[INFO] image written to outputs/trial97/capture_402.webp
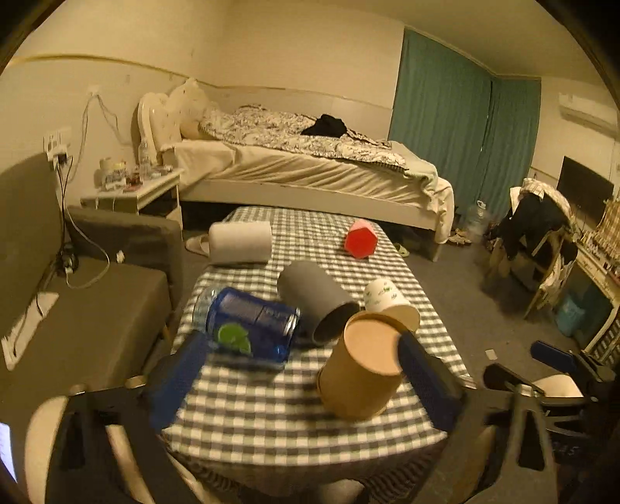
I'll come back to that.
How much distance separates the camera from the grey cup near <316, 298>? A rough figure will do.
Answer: Approximately 27 cm.
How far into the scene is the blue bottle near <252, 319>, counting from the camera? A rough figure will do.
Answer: The depth is 22 cm.
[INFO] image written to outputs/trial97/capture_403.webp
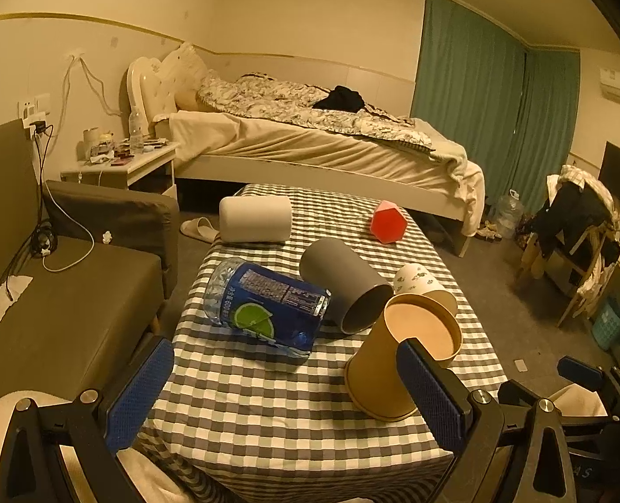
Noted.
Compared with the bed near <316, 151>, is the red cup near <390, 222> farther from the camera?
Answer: No
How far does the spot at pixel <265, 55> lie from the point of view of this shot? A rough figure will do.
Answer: Maybe 216 cm.
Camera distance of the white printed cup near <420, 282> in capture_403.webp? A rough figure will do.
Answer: I'd say 29 cm.
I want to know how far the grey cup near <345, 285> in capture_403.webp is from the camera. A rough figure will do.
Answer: 26 cm from the camera.
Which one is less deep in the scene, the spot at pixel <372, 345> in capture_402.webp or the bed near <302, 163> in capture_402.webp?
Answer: The spot at pixel <372, 345> in capture_402.webp is in front.
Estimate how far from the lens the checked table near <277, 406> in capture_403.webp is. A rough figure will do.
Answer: That's 20 cm.
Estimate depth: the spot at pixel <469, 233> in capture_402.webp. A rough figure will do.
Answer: 211 cm.
